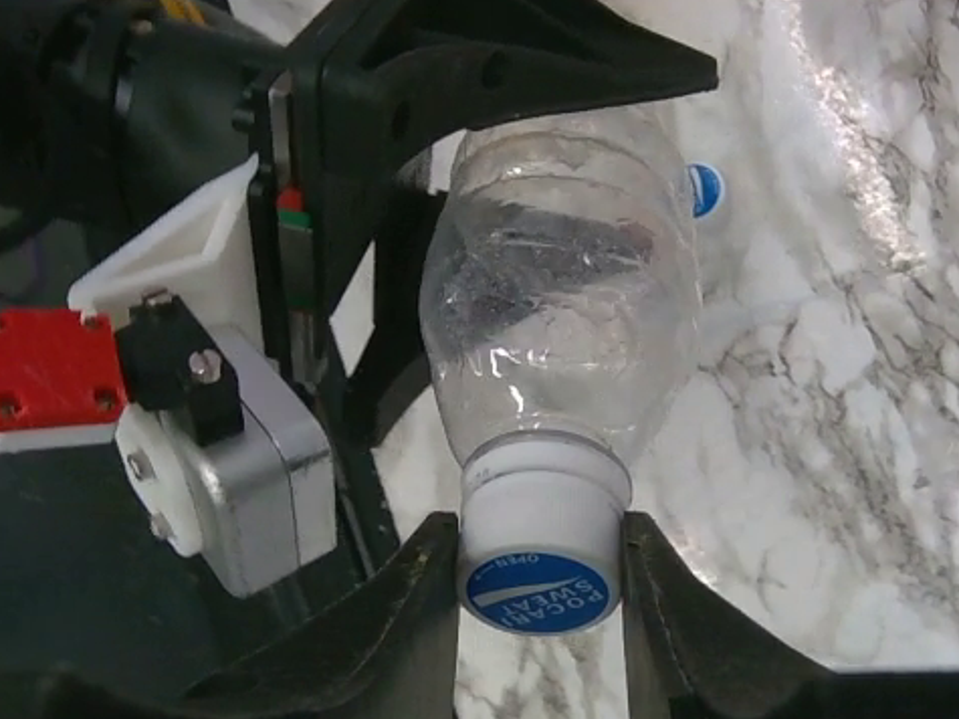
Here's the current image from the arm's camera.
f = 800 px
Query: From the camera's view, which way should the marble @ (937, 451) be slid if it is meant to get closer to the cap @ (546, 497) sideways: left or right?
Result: left
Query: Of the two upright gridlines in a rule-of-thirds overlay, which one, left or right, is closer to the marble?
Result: right
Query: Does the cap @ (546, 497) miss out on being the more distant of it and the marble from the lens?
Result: yes
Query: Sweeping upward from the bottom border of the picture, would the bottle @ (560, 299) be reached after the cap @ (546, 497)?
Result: yes
